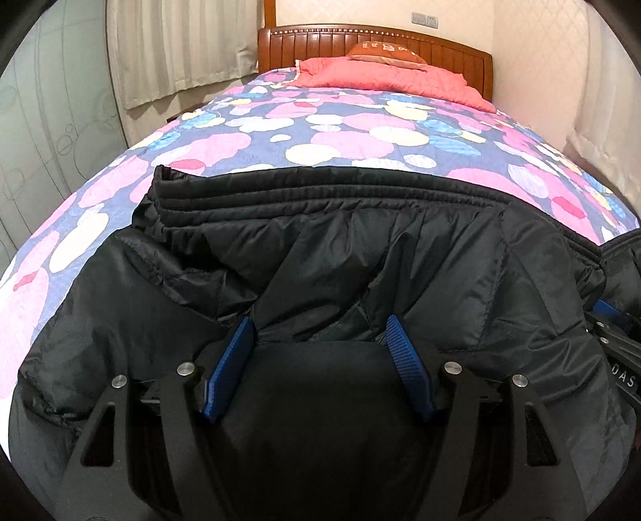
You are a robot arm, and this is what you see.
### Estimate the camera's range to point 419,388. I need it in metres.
0.065 metres

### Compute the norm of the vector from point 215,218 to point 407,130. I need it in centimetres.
39.7 centimetres

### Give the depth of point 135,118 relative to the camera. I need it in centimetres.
137.4 centimetres

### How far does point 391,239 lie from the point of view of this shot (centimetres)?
12.1 centimetres

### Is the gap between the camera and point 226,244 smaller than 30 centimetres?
yes

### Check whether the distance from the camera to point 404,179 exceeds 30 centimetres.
no

